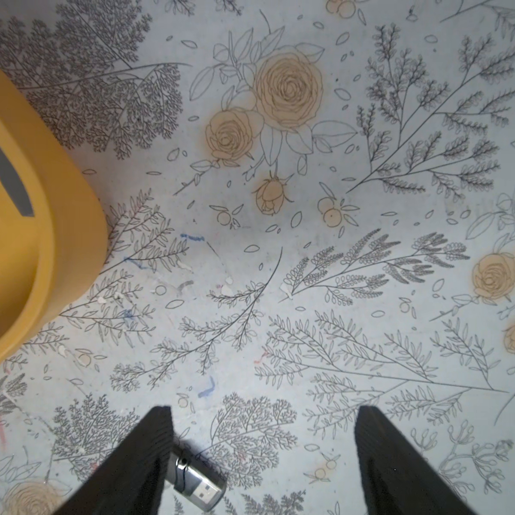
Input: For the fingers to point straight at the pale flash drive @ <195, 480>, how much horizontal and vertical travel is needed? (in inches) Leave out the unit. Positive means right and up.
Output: [-2, -4]
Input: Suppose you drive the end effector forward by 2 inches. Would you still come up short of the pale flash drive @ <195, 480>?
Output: No.
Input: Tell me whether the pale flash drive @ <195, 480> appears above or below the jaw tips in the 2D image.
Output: Below.
